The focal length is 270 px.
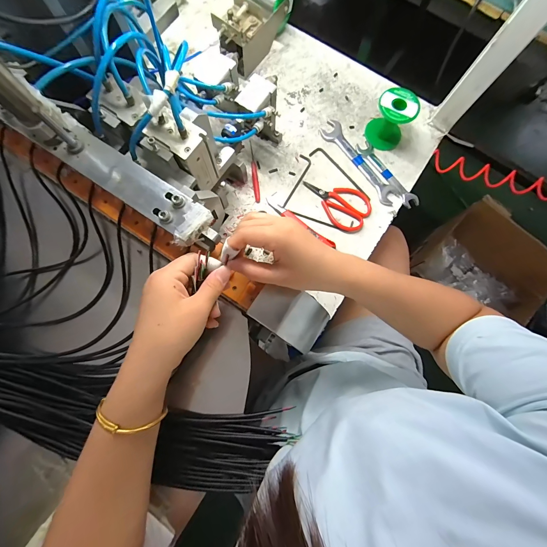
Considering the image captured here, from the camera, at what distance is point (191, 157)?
0.307 meters

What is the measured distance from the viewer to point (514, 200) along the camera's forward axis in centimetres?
129.2

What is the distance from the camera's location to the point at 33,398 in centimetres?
29.4

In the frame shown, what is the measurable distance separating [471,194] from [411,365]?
1019mm

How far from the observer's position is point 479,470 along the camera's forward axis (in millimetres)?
168

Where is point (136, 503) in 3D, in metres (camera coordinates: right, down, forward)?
(-0.123, 0.206, 0.242)

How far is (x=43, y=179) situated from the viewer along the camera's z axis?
0.357 m

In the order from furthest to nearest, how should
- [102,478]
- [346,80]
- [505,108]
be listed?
[505,108] → [346,80] → [102,478]

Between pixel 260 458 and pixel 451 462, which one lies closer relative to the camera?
pixel 451 462

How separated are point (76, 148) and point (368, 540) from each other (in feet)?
1.321

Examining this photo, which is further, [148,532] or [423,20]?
[423,20]

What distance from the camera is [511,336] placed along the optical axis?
256 millimetres

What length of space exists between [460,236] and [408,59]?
2.608 ft

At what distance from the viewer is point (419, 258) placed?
101.1 cm

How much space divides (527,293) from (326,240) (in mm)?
1030

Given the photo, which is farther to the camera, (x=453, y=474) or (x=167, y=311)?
(x=167, y=311)

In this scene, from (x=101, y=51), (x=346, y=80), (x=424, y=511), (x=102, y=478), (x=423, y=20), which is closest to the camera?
(x=424, y=511)

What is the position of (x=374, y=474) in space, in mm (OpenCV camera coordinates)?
(74, 147, 197)

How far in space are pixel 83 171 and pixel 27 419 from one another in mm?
273

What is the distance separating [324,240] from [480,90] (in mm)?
338

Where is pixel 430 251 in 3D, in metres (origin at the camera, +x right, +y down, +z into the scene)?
(0.589, -0.081, 1.007)

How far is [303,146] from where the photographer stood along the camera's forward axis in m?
0.519

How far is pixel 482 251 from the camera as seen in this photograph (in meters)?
1.036
